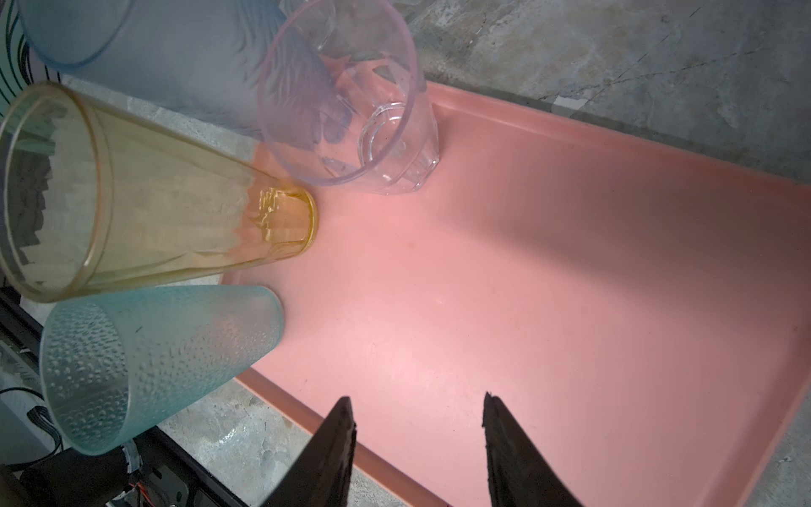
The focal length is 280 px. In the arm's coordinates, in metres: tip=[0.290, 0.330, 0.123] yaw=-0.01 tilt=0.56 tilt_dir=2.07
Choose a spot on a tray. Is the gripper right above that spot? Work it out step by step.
Tray: at (587, 277)
Spot straight below the gripper: (458, 329)
Gap right in the image ~ 0.082 m
Gap up in the image ~ 0.038 m
Image right, in the arm's axes = (cos(yaw), sin(yaw)) = (cos(-0.01), sin(-0.01)) = (1.000, -0.010)
Image up, in the arm's axes = (-sin(yaw), cos(yaw)) = (0.010, 1.000)
Move = gap right * image right + gap up * image up = 0.082 * (1.000, -0.010) + 0.038 * (0.010, 1.000) = (0.082, 0.037) m
New position = tip + move = (0.290, 0.330) + (0.082, 0.037) = (0.372, 0.367) m
Distance to move = sqrt(0.082**2 + 0.037**2) = 0.090 m
Lined up (within 0.02 m)? 0.090 >= 0.02, so no
